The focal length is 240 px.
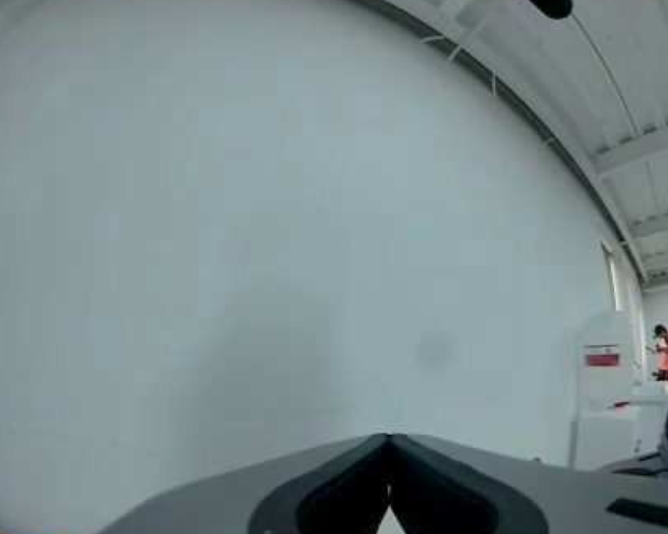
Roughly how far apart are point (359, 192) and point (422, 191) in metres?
0.211

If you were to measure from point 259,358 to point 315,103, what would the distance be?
25.33 inches

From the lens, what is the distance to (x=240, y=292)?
429 millimetres

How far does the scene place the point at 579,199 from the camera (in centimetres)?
139.9

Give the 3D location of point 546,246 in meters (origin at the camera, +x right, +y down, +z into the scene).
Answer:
(0.971, -0.139, 0.900)

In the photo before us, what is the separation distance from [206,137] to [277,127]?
0.527 ft

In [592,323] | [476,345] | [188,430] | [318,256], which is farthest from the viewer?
[592,323]

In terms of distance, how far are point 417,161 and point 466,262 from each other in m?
0.339

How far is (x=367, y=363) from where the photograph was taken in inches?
18.12

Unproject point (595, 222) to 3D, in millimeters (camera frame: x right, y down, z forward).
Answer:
(2291, -543, 1499)

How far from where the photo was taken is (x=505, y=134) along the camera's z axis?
108.2cm

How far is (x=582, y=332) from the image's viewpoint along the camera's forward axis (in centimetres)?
79.2

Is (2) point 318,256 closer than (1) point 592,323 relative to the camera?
Yes

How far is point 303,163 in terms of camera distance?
560 mm

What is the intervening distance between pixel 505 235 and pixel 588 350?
728mm

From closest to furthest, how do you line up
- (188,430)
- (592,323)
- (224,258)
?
(188,430) < (224,258) < (592,323)

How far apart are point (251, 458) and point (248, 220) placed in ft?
1.396

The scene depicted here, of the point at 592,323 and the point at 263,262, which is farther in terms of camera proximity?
the point at 592,323

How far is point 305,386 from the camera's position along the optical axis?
410 mm

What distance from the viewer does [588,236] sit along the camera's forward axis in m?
1.281

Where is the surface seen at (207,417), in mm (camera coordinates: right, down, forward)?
(-217, 233, 343)

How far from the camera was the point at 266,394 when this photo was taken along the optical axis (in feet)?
1.263

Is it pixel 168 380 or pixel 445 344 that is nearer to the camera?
pixel 168 380
